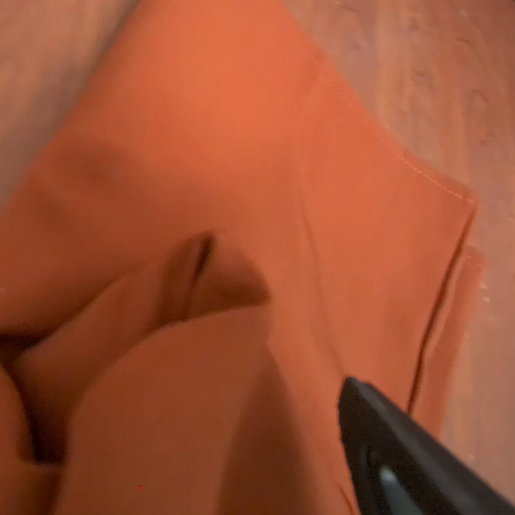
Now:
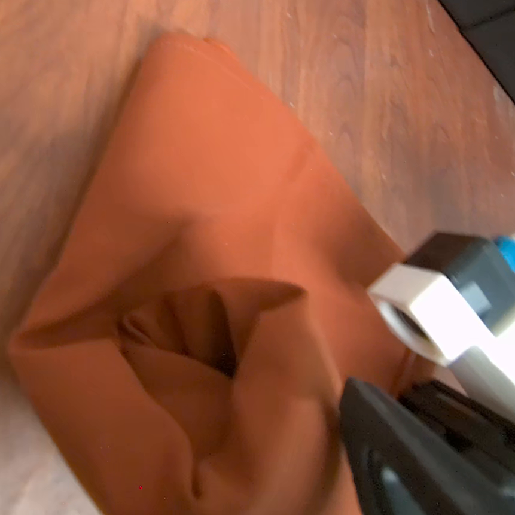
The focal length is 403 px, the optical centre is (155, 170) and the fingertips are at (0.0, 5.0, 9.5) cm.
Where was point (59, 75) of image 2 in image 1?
[11, 69]
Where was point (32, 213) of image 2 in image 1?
out of view
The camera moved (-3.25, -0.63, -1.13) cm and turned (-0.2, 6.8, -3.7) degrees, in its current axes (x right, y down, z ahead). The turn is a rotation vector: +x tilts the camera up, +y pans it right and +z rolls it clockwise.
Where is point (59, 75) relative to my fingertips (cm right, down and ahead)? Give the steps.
Match in image 1: (11, 69)
Lens distortion: small
With the camera's turn undone = (11, 69) rotated by (0.2, -6.8, 3.7) degrees = (-38, 51)
Disparity in x = -38 - 59 = -97 px
Pixels from centre = -38 - 155 = -193 px
Depth = (focal length · move right - pixels from centre · move ahead) / disparity = (403 · (-3.25) - (-193) · (-1.13)) / (-97) = (-1309.75 - 218.09) / (-97) = -1527.84 / (-97) = 15.8 cm
Right of the camera ≈ -3.8 cm
Down from the camera ≈ -3.5 cm
Offset = (right, down, depth) - fingertips = (-3.8, -3.5, 15.8) - (0.0, 5.0, 9.5) = (-3.8, -8.5, 6.3) cm
Would the fingertips close on that exact spot? no
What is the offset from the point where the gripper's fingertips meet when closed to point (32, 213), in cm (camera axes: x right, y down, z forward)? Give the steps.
Match in image 1: out of view, so can't triangulate
Depth by eye ≈ 14.2 cm
Right of the camera = (x - centre x) · depth / focal length = (32 - 155) · 14.2 / 403 = -4.3 cm
Down from the camera = (y - centre y) · depth / focal length = (213 - 170) · 14.2 / 403 = 1.5 cm
Offset = (right, down, depth) - fingertips = (-4.3, 1.5, 14.2) - (0.0, 5.0, 9.5) = (-4.3, -3.5, 4.7) cm
Would the fingertips close on that exact spot? no
